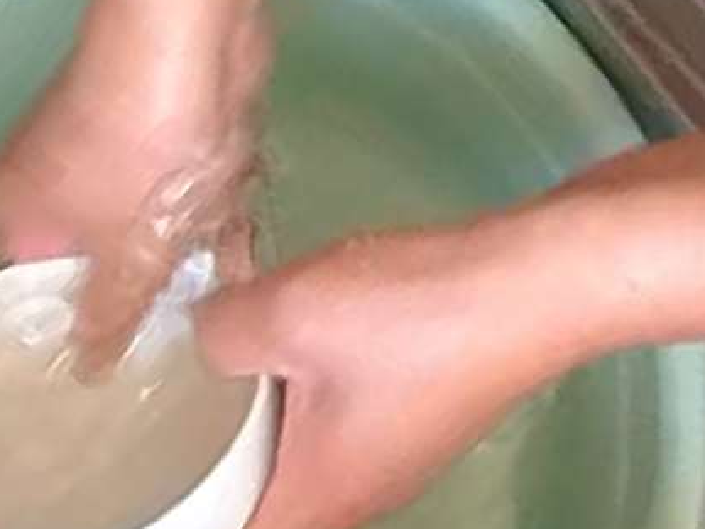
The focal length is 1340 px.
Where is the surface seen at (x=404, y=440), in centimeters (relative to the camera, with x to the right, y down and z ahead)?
(1.2, 4.1, 32.0)

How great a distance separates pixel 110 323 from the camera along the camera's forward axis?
0.376 meters

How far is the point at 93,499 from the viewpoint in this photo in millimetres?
375

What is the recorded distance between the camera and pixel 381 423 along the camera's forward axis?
317 mm

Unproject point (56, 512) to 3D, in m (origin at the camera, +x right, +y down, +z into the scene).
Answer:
(-0.082, 0.068, 0.371)

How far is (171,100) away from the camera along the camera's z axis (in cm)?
33.3

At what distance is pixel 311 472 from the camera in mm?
323

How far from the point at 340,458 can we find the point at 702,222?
3.93 inches

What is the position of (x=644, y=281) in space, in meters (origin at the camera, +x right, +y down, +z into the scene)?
(0.065, 0.004, 0.299)

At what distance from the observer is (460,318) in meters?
0.310

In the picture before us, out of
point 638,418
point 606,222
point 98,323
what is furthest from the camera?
point 638,418

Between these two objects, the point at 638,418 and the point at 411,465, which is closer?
the point at 411,465

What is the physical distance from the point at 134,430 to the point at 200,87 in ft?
0.353

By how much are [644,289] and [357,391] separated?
0.229 ft

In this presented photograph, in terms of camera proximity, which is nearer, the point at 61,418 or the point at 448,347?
the point at 448,347

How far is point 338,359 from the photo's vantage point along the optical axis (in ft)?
1.032

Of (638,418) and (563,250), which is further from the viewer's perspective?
(638,418)

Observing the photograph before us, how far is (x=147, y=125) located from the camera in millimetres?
335

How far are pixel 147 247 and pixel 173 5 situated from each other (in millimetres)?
66

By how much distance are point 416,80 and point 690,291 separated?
0.656 feet

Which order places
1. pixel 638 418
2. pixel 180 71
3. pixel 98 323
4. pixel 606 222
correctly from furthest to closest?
1. pixel 638 418
2. pixel 98 323
3. pixel 180 71
4. pixel 606 222

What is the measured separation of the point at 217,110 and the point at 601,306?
109mm

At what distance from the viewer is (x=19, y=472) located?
37.5 cm
